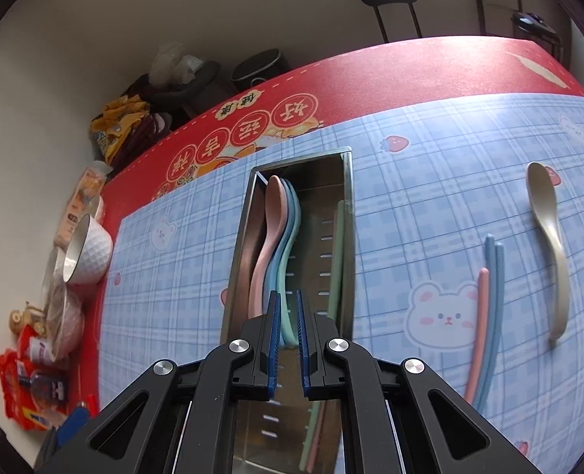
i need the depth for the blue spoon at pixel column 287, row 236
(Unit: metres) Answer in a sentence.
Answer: The distance from the camera to the blue spoon at pixel column 287, row 236 is 0.197 m.
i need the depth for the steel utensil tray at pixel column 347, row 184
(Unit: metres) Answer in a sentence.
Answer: The distance from the camera to the steel utensil tray at pixel column 347, row 184 is 0.173 m.
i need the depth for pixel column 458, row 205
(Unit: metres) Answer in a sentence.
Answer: The distance from the camera to pixel column 458, row 205 is 0.168 m.
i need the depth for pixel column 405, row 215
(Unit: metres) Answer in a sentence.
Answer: The distance from the camera to pixel column 405, row 215 is 0.187 m.
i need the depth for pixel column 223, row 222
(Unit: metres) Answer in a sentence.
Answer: The distance from the camera to pixel column 223, row 222 is 0.272 m.
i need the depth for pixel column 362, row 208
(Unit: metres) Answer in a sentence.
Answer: The distance from the camera to pixel column 362, row 208 is 0.206 m.
